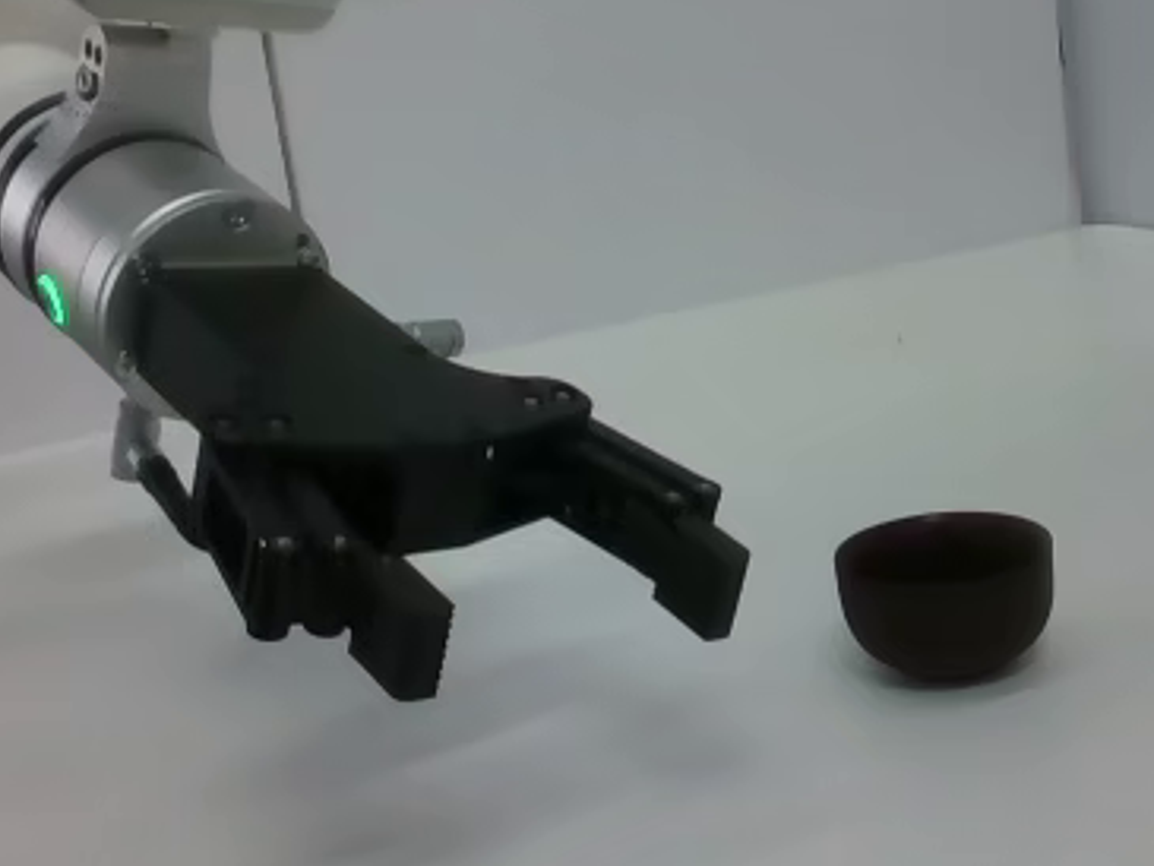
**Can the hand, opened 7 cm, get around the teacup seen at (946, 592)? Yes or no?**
yes

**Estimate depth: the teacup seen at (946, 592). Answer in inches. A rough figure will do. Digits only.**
17

